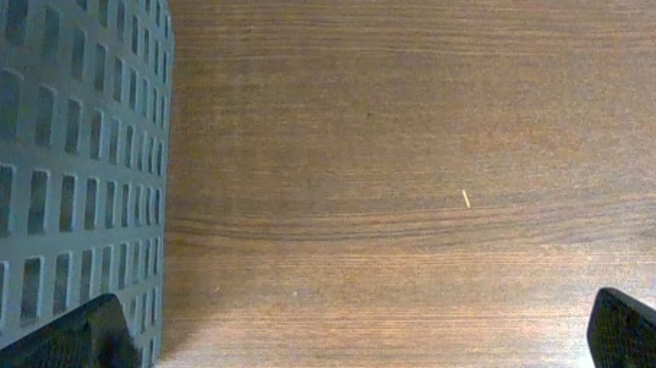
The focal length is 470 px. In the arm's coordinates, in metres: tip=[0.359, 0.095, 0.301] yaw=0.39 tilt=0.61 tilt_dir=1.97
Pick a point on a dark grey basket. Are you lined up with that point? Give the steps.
Dark grey basket: pixel (46, 171)
Spot straight below the gripper: (361, 249)
Gap right in the picture ≈ -0.143 m
Gap up in the picture ≈ 0.041 m
Picture right, in the arm's axes = (cos(yaw), sin(yaw)) = (cos(0.39), sin(0.39)) = (0.925, 0.380)
Picture up, in the arm's axes = (-sin(yaw), cos(yaw)) = (-0.380, 0.925)
Move = gap right · picture right + gap up · picture up = -0.143 · (0.925, 0.380) + 0.041 · (-0.380, 0.925) = (-0.148, -0.016) m
Goal = tip + move = (0.359, 0.095) + (-0.148, -0.016) = (0.211, 0.079) m
Distance to move = √((-0.148)² + (-0.016)²) = 0.149 m
Lined up (within 0.02 m)? 0.149 ≥ 0.02, so no
